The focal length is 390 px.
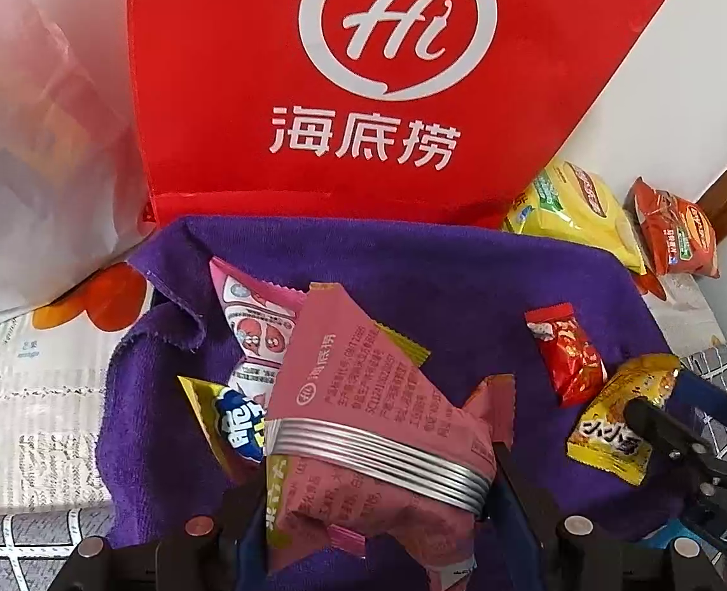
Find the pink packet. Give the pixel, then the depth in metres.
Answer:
(375,417), 0.084 metres

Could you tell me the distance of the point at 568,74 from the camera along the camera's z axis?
155mm

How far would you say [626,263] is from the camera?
0.315 m

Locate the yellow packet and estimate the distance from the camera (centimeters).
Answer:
(618, 417), 18.6 centimeters

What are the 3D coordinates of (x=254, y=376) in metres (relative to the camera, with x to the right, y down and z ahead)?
(-0.035, 0.025, 0.120)

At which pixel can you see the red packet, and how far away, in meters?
(567, 354), 0.219 meters

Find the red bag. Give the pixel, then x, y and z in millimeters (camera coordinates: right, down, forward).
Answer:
(395, 67), at (12, -104, 155)

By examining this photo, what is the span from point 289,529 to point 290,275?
0.163m

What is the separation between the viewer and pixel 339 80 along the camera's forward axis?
15.8 cm

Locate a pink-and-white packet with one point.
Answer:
(255, 321)

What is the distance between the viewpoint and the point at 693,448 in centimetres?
11.9

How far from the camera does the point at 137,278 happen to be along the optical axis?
214 millimetres

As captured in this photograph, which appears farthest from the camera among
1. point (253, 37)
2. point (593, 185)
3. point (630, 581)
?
point (593, 185)

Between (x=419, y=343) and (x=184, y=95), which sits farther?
(x=419, y=343)

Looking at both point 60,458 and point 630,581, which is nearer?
point 630,581

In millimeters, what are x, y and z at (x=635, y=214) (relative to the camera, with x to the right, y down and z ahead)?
(358, -122, 427)

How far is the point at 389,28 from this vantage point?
5.43 inches

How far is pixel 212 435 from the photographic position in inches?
4.89

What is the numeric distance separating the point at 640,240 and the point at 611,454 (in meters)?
0.337

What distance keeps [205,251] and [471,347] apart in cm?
16.3

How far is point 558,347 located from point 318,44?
21.4 centimetres

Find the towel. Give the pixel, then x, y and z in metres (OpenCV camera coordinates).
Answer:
[458, 296], at (0.060, 0.000, 0.243)

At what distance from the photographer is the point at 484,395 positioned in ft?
0.361
